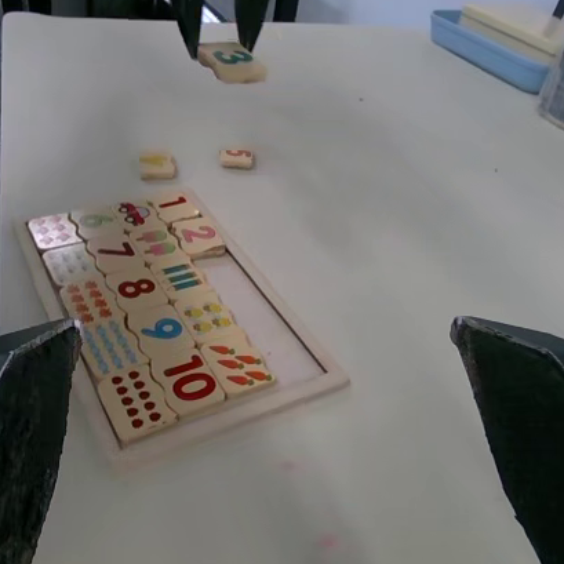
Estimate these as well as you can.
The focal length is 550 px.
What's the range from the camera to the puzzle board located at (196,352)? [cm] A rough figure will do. Around 28 centimeters.
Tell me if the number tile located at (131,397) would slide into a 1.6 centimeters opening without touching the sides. No.
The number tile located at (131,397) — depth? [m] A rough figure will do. Around 0.26 meters.
